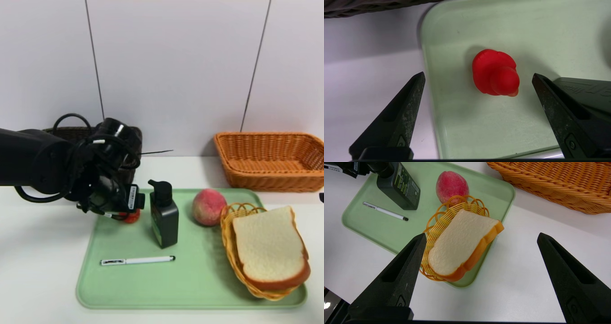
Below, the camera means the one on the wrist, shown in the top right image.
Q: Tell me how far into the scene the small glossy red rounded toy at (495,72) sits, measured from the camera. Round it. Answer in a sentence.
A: The camera is separated from the small glossy red rounded toy at (495,72) by 13 centimeters.
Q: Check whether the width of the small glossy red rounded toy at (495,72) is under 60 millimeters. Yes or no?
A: Yes
